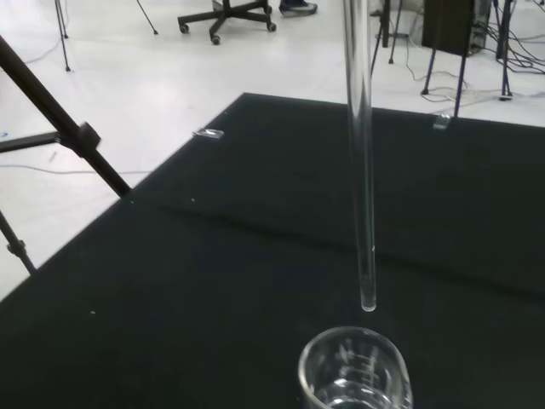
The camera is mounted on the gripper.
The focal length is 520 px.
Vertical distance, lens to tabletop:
38 cm
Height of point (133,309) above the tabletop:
0 cm
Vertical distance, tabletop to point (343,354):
7 cm
